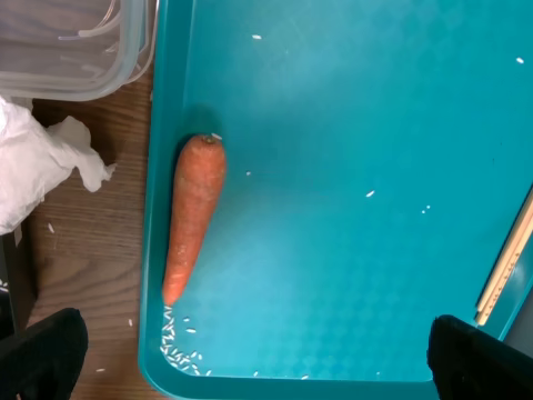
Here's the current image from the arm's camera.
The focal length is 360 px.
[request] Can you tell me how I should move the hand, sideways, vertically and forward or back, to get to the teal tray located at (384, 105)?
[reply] 0.08m right, 0.03m up and 0.16m forward to get there.
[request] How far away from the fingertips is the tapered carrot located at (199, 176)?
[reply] About 0.13m from the tapered carrot.
